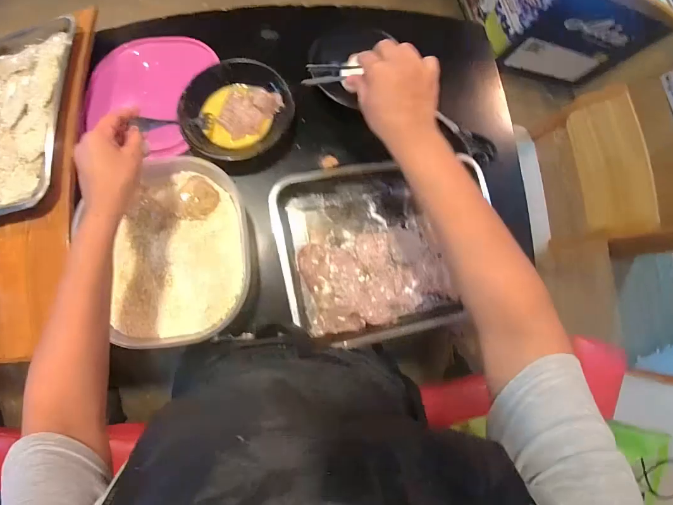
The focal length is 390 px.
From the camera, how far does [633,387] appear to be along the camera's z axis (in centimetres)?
154.3

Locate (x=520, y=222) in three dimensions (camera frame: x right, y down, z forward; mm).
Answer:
(334, -61, 650)

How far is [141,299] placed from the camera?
0.475 meters

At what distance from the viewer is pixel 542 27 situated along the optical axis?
3.591 ft

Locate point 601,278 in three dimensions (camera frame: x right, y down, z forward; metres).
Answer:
(1.247, 0.090, 1.516)

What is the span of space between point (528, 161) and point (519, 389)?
923 millimetres

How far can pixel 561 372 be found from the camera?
254 mm

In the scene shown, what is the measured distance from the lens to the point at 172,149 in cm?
53.5

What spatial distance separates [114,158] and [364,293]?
392 millimetres

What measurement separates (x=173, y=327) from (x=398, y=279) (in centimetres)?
33.6

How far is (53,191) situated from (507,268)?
579 mm

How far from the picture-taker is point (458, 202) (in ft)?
1.121

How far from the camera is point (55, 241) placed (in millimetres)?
444

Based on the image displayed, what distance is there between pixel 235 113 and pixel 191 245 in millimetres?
211

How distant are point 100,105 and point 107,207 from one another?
337mm

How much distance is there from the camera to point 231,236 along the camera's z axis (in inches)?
19.65

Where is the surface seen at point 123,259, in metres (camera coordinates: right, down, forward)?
(-0.290, 0.004, 0.472)

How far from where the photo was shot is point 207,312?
1.574ft
